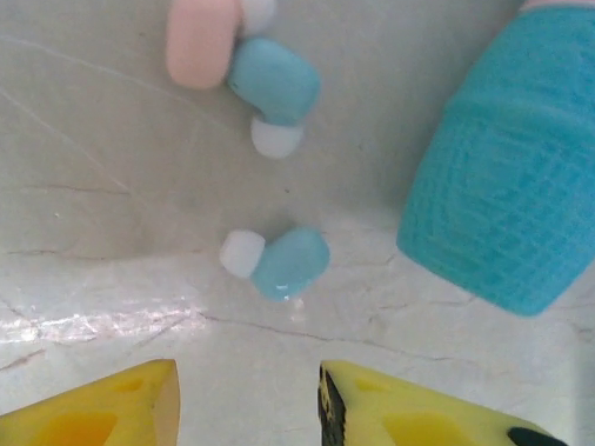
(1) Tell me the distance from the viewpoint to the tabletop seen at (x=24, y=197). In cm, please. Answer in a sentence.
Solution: The tabletop seen at (x=24, y=197) sits 10.9 cm from the camera.
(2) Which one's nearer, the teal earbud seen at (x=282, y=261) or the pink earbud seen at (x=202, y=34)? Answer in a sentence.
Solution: Between the teal earbud seen at (x=282, y=261) and the pink earbud seen at (x=202, y=34), the one more in the foreground is the pink earbud.
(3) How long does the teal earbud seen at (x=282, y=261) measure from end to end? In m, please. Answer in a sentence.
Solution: In the real world, the longest dimension of the teal earbud seen at (x=282, y=261) is about 0.027 m.
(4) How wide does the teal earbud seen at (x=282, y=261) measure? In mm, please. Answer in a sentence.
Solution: The teal earbud seen at (x=282, y=261) is roughly 15 mm across.
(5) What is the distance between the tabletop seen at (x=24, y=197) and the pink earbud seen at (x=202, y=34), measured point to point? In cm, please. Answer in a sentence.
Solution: Measured point to point, the tabletop seen at (x=24, y=197) and the pink earbud seen at (x=202, y=34) are 5.6 cm apart.
